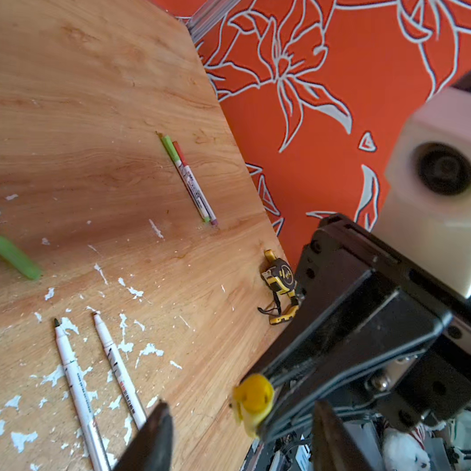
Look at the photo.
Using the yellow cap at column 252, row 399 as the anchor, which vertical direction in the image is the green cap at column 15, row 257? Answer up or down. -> Up
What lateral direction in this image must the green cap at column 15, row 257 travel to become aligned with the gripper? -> Right
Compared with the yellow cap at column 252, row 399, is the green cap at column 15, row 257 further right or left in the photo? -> Left
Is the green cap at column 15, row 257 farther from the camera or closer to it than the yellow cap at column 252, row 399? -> Farther
